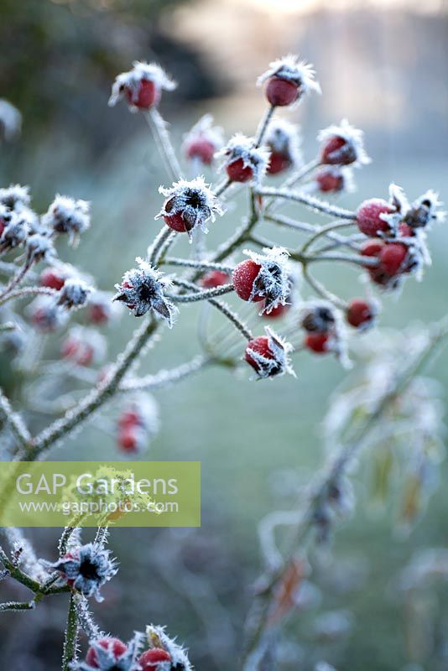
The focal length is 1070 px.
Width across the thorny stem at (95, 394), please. Close to 0.6cm.
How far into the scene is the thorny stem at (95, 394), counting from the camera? The depth is 35.7cm.
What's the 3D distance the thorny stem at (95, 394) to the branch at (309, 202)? About 9.5cm, straight-line.
